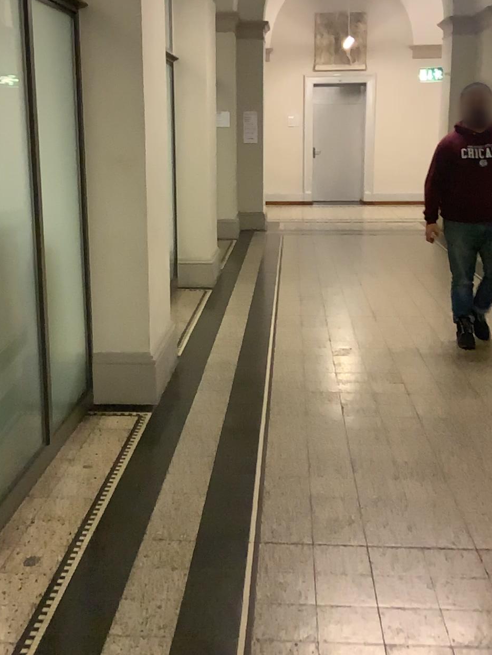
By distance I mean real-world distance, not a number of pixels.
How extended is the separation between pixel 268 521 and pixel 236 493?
0.28 m

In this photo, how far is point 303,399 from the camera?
4.79 m

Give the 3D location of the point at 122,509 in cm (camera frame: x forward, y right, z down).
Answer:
(350, -51, 75)

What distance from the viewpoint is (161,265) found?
4.73 metres

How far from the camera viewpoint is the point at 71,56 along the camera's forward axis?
4.33m

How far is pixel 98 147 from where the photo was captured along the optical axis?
175 inches

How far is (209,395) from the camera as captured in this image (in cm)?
487

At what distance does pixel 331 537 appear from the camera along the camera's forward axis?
325 centimetres

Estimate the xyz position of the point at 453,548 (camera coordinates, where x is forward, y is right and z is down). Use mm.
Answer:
(3158, 765, 815)

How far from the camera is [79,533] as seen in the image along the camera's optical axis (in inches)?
129

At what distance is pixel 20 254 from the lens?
3551mm

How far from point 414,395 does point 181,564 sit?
86.7 inches

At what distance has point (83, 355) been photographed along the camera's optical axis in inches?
188

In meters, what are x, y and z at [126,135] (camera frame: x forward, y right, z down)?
(4.43, -0.64, -1.03)

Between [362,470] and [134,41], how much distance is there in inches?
97.7
